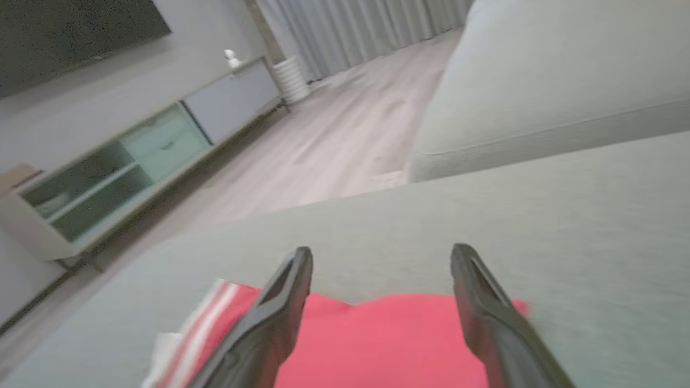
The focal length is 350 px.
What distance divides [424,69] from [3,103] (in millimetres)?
2302

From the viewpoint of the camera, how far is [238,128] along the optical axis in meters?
2.596

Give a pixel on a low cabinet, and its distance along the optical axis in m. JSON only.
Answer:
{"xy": [124, 172], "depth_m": 1.988}

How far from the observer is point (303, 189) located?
1509mm

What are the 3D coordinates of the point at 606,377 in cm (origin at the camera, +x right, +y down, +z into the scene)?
(10.2, 7.1, 11.8)

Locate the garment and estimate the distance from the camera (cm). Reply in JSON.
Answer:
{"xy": [377, 377], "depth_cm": 15.1}

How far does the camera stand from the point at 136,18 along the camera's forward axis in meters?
2.396

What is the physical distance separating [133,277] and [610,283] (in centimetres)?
51.7

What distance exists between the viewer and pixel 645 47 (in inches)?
15.88

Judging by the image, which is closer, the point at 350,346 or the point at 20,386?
the point at 350,346

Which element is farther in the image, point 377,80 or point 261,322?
point 377,80

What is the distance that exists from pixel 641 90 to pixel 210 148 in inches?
92.56

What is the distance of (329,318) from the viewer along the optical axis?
0.195m

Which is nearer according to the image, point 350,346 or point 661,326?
point 661,326

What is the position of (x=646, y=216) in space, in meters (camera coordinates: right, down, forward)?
(0.168, 0.012, 0.175)

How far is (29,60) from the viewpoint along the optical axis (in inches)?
74.11

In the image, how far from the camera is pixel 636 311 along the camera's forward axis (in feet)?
0.437

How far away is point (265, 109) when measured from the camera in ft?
9.389

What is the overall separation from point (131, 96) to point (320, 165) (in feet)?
4.845
